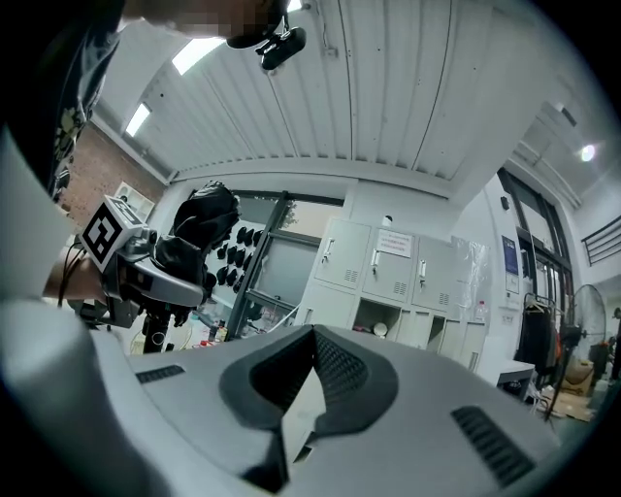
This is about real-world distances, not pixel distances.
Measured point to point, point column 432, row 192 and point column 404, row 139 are 26 inches apart.
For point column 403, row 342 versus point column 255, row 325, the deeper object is point column 255, row 325.
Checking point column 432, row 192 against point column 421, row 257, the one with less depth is point column 421, row 257.
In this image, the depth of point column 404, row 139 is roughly 45 inches.
